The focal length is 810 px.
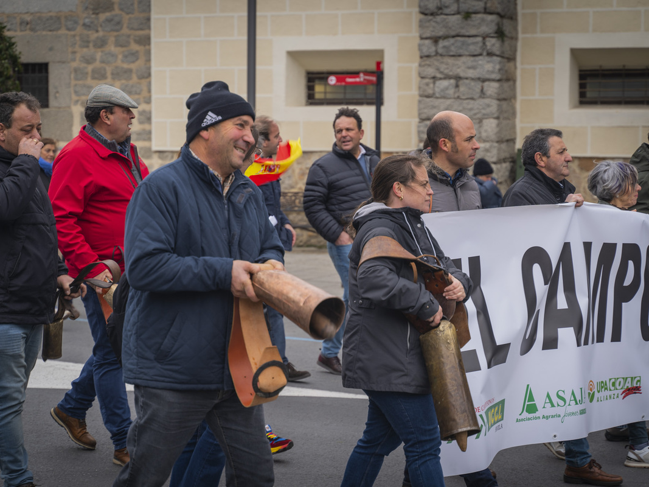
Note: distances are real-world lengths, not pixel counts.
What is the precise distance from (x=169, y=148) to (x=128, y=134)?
991 cm

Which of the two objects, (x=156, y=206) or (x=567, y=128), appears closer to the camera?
(x=156, y=206)

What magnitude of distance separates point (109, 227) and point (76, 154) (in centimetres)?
44

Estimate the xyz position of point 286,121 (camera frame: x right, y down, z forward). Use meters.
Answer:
(-0.66, -2.09, 13.86)

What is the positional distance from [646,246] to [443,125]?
1451 mm

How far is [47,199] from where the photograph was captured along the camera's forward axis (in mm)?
4094

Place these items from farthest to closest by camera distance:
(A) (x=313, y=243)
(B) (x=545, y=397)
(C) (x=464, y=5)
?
(A) (x=313, y=243) → (C) (x=464, y=5) → (B) (x=545, y=397)

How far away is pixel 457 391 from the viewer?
3342mm

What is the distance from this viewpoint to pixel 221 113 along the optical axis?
3.01 meters

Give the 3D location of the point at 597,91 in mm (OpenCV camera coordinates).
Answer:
(4386, -2438, 13078)

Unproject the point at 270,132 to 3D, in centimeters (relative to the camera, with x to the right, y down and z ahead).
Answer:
(-42, -86, 630)

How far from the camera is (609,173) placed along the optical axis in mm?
4966

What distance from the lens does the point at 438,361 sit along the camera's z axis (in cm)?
337

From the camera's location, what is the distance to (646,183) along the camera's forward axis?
5507 millimetres

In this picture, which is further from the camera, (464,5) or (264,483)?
(464,5)

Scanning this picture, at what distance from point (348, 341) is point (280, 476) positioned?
4.49 feet

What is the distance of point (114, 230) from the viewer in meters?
4.52

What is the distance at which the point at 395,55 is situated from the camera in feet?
43.2

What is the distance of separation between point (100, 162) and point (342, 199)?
9.65 feet

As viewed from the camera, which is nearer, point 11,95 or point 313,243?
point 11,95

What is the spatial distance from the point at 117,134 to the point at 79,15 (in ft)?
36.4

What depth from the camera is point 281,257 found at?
11.0ft

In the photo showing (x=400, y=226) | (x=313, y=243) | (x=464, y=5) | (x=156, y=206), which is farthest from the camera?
(x=313, y=243)
